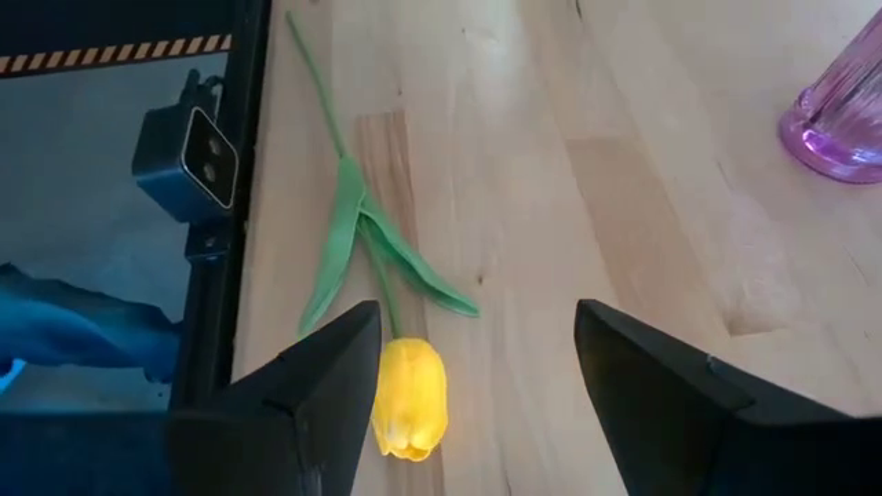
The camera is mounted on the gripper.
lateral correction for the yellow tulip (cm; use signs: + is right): -2
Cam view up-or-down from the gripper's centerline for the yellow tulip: down
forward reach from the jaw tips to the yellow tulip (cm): 4
